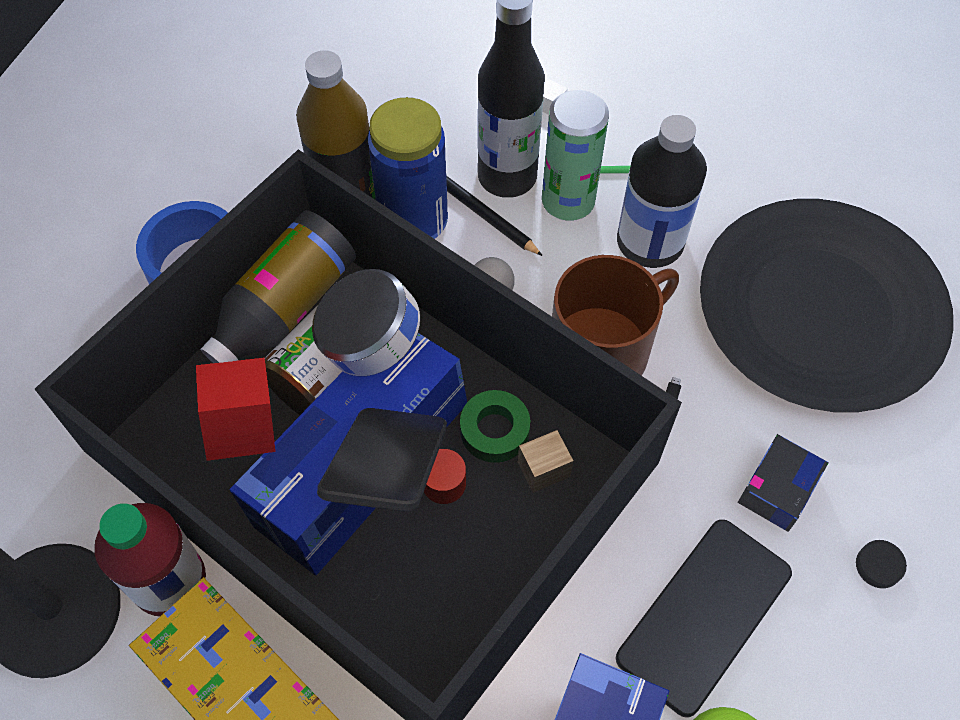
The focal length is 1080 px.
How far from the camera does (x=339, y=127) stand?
92.4 centimetres

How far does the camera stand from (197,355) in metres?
0.983

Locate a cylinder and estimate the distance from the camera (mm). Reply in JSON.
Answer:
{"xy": [446, 478], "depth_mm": 893}

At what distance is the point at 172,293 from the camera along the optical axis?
0.900 meters

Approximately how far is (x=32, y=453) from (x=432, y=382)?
361mm

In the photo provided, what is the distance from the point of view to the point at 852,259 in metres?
1.033

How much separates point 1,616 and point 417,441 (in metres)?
0.364

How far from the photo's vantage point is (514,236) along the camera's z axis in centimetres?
103.7

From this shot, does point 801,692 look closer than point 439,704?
No

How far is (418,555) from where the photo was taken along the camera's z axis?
2.932ft

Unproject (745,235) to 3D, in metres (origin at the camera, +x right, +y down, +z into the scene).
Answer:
(0.254, -0.119, 1.033)

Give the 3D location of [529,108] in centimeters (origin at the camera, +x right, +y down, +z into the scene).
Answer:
(4.4, -22.5, 96.5)

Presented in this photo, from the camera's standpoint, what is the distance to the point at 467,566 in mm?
889

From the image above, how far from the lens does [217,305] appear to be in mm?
969

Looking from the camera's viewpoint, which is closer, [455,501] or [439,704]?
[439,704]

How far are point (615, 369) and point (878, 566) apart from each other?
0.274m

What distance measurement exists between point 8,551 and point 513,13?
609 mm

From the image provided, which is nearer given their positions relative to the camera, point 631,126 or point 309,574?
point 309,574

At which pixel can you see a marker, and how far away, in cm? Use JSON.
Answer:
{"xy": [491, 216], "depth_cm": 104.7}
